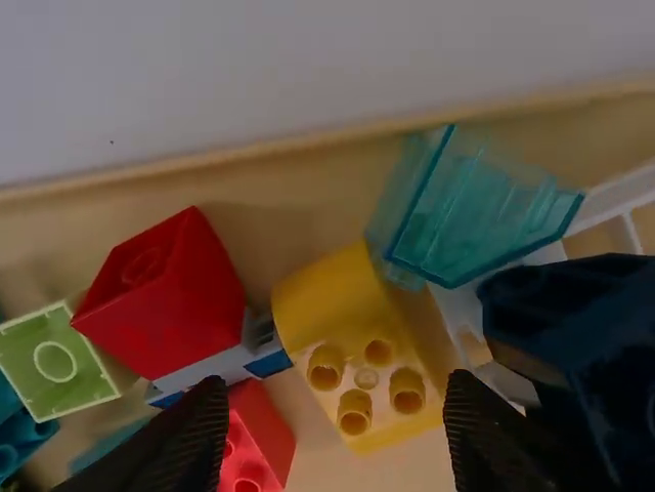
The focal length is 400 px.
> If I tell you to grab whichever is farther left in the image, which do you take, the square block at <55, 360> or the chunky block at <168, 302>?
the square block
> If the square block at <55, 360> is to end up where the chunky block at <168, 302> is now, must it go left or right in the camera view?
right
